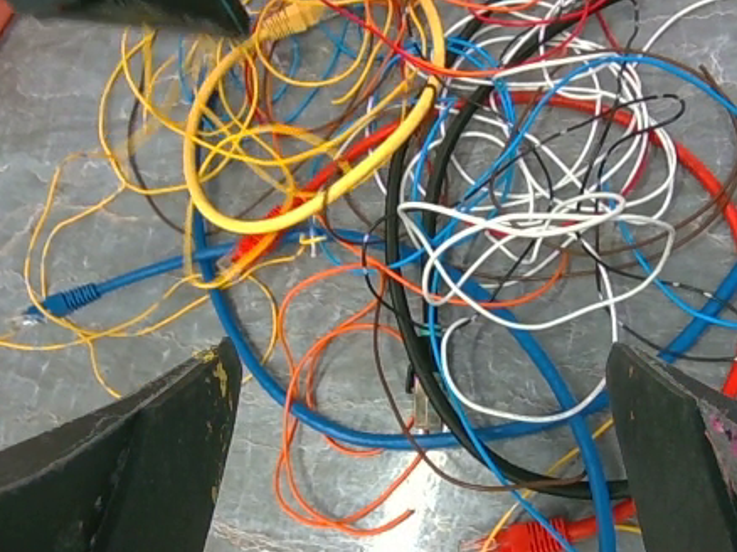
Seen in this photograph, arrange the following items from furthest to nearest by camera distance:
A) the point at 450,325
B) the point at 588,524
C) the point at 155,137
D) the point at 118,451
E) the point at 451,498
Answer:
1. the point at 155,137
2. the point at 450,325
3. the point at 451,498
4. the point at 588,524
5. the point at 118,451

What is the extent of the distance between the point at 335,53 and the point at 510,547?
0.271 meters

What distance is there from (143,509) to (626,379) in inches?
3.66

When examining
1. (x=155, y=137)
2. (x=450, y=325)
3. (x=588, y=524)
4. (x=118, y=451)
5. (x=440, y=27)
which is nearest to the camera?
(x=118, y=451)

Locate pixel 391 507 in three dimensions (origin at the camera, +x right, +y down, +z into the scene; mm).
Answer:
(10, 97, 276)

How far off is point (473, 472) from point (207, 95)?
242 millimetres

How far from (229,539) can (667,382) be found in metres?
0.240

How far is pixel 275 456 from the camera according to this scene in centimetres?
30.4

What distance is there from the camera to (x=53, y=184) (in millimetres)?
421

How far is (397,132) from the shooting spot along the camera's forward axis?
297mm

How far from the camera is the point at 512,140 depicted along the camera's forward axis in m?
0.297

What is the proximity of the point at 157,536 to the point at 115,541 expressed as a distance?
0.048 feet

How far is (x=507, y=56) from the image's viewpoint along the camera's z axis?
313mm

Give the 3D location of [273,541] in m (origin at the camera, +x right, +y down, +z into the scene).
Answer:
(-0.041, 0.115, 0.291)

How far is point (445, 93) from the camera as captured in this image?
326 millimetres

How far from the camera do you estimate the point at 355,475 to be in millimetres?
287

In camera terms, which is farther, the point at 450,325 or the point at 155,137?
the point at 155,137

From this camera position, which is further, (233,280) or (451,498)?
(233,280)

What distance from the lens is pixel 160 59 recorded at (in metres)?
0.424

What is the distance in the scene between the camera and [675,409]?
4.16 inches

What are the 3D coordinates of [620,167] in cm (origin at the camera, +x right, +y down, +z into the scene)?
(11.3, -4.9, 28.5)

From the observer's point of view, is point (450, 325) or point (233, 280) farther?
point (233, 280)

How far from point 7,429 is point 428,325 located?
9.54 inches
